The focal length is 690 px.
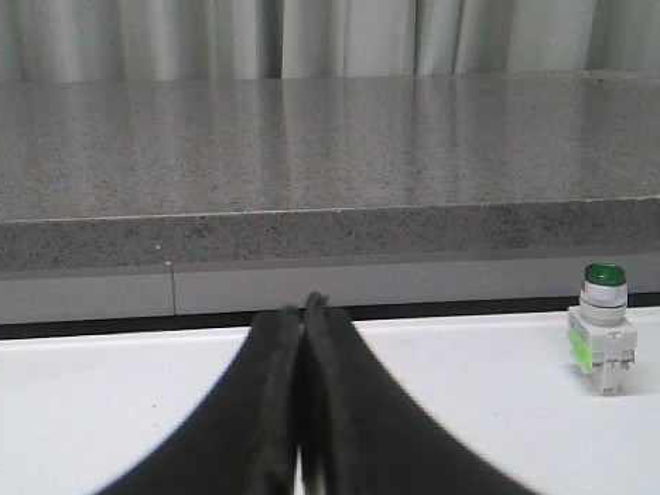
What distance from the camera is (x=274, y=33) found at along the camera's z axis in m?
1.102

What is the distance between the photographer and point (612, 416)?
44.7 centimetres

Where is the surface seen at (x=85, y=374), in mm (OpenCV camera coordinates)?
(-171, 88, 488)

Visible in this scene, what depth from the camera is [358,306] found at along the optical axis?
1.860 ft

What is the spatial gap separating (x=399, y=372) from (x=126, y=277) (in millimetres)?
212

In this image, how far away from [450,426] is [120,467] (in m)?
0.196

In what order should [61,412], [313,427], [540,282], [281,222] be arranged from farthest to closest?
1. [540,282]
2. [281,222]
3. [61,412]
4. [313,427]

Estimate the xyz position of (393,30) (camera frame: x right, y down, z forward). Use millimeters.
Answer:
(102, -346, 1090)

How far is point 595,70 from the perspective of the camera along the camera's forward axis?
47.30 inches

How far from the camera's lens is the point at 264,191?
0.559m

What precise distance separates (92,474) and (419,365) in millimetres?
225

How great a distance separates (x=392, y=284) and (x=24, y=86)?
75.9 cm

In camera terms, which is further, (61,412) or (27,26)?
(27,26)

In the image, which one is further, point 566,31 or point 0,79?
point 566,31

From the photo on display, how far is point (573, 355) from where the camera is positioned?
0.480 meters

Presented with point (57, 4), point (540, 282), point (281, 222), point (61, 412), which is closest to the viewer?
point (61, 412)

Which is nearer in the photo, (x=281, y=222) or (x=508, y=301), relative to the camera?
(x=281, y=222)

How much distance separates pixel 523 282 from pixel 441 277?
65 millimetres

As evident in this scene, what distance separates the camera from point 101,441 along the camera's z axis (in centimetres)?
42.2

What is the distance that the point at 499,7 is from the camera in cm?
114.6

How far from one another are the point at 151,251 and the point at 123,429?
135 mm

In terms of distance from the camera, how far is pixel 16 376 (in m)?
0.485

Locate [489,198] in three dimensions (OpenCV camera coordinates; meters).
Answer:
(0.122, -0.038, 0.536)
